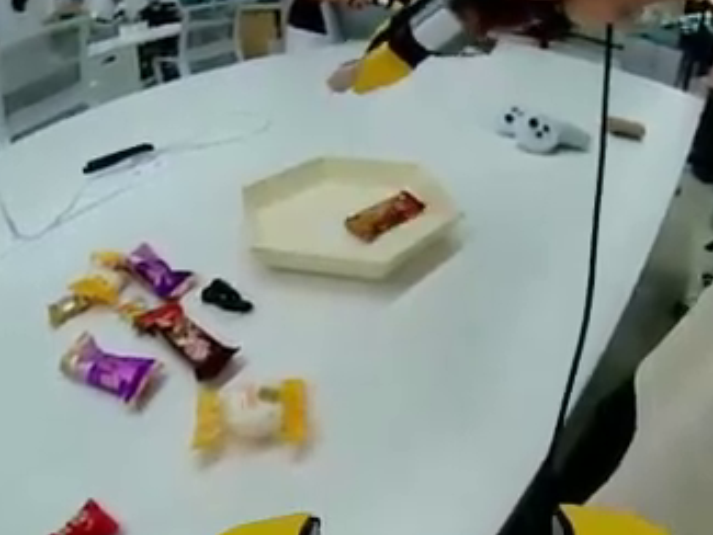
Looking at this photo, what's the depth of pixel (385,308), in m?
0.360 meters
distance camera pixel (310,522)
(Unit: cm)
9.4 centimeters
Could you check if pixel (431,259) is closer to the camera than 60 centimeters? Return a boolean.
True
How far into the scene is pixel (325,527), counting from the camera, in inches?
8.5 inches
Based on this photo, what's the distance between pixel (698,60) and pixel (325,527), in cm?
567.4 centimeters
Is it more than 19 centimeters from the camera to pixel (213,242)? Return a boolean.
True
